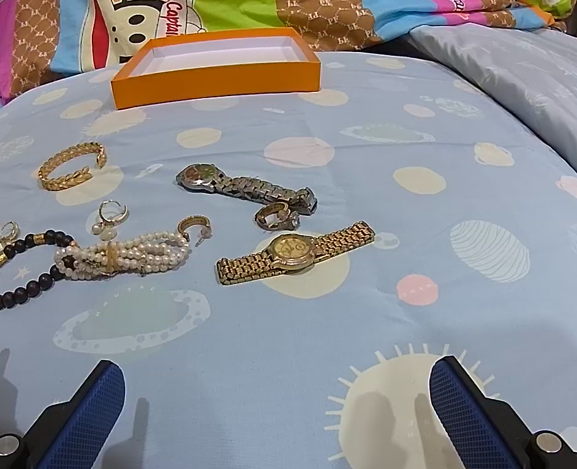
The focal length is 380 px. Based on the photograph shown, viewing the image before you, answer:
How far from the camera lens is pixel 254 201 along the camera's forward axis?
0.220 meters

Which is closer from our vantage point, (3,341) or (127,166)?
(3,341)

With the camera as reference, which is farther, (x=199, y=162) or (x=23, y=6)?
(x=23, y=6)

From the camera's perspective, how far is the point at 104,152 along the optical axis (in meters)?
0.268

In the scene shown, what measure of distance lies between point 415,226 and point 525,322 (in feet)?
0.262

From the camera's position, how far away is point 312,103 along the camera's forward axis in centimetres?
33.4

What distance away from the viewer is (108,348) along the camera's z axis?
0.472 feet

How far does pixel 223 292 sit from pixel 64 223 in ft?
0.407

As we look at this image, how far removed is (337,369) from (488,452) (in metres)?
0.075

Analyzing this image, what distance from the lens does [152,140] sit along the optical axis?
28.3cm

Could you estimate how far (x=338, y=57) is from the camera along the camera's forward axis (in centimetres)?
46.4

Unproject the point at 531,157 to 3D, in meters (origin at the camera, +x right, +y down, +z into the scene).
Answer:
(0.206, -0.069, 0.271)

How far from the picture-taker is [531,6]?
26.14 inches

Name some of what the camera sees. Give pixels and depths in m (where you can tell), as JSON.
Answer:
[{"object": "gold watch", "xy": [295, 252], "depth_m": 0.181}, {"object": "pearl bracelet", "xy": [120, 257]}, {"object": "dark bead bracelet", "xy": [21, 267]}, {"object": "silver watch", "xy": [245, 186], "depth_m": 0.220}, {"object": "gold cuff bracelet", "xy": [73, 166]}, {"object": "empty orange box", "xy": [214, 70], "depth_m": 0.335}]

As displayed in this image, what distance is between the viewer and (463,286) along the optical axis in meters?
0.169

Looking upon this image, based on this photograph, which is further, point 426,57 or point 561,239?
point 426,57

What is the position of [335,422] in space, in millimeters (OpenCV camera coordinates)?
(17, 66, 123)

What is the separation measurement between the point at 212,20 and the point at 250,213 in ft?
1.637
